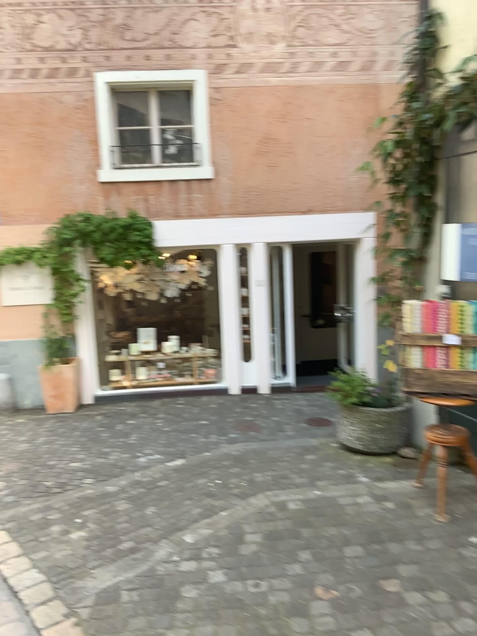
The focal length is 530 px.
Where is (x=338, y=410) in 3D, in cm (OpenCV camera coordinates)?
(87, 83, 472)

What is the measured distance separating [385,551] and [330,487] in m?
0.94

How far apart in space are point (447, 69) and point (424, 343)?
93.3 inches

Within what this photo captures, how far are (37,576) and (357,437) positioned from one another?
2762 millimetres

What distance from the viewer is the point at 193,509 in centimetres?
345

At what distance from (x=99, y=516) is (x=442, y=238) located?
10.7ft

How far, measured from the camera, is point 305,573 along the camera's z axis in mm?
2582

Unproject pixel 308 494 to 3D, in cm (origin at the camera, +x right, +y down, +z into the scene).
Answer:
(45, 117, 347)

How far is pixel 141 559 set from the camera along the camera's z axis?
2834 mm

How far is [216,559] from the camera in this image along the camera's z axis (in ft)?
9.02

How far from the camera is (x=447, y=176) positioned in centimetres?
414

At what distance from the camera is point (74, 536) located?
320 cm

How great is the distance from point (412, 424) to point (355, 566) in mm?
2030

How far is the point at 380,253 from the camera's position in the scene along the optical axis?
493 cm

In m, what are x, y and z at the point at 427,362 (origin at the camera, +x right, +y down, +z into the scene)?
(1.07, 0.27, 3.04)

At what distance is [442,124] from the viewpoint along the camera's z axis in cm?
412

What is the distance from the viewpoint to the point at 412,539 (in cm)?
281
